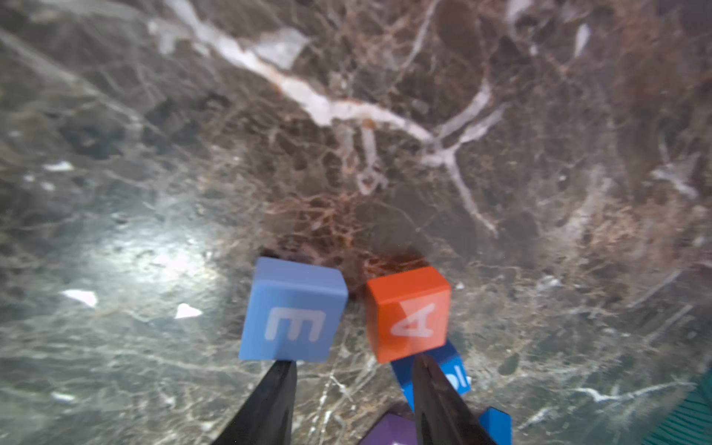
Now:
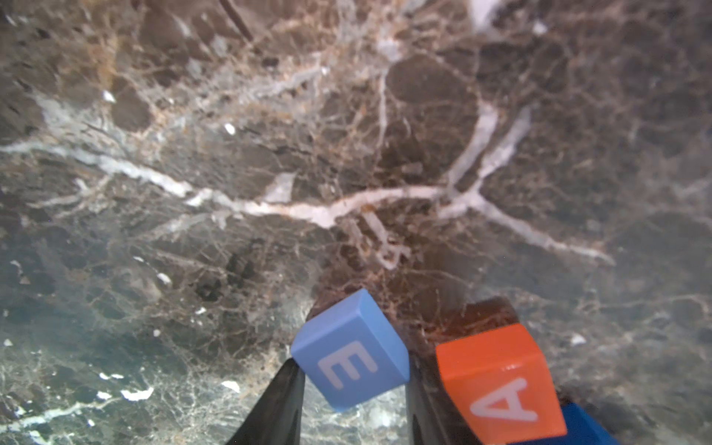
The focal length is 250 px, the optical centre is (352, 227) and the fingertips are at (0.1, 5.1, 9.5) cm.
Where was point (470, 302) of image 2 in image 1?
[411, 243]
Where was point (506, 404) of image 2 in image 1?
[416, 324]
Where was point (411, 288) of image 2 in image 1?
[373, 219]
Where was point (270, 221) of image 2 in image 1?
[250, 81]
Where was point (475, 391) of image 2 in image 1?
[399, 314]
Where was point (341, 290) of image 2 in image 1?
[306, 201]
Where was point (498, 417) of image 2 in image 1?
[407, 335]
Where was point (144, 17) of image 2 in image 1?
out of view
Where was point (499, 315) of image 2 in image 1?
[426, 259]
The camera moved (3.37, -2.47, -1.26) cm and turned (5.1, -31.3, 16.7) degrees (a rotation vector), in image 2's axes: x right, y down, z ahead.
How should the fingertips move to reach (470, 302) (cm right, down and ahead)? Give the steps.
In image 1: (411, 243)
Lens distortion: small
With the camera's turn undone = (411, 243) rotated by (-5.1, 31.3, -16.7) degrees = (605, 226)
Disparity in x = 605 - 470 = 135 px
Pixels from centre = 605 - 352 = 253 px
Depth = (focal length × move right - pixels from centre × move ahead) / disparity = (250 × 3.37 - 253 × (-1.26)) / 135 = (842.5 - (-318.78)) / 135 = 1161.28 / 135 = 8.6 cm
Right of the camera ≈ 4.0 cm
Down from the camera ≈ 2.4 cm
From the fingertips = (right, down, depth) - fingertips = (4.0, 2.4, 8.6) - (0.1, 5.1, 9.5) = (3.9, -2.7, -0.9) cm
Is that point where the fingertips would close? no
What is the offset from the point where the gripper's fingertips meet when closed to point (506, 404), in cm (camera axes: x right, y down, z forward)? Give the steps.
In image 1: (416, 324)
Lens distortion: small
With the camera's turn undone = (416, 324) rotated by (-5.1, 31.3, -16.7) degrees = (665, 341)
Disparity in x = 665 - 506 = 159 px
Pixels from centre = 665 - 352 = 313 px
Depth = (focal length × move right - pixels from centre × move ahead) / disparity = (250 × 3.37 - 313 × (-1.26)) / 159 = (842.5 - (-394.38)) / 159 = 1236.88 / 159 = 7.8 cm
Right of the camera ≈ 4.8 cm
Down from the camera ≈ 5.1 cm
From the fingertips = (right, down, depth) - fingertips = (4.8, 5.1, 7.8) - (0.1, 5.1, 9.5) = (4.7, 0.0, -1.7) cm
Is that point where the fingertips would close? maybe
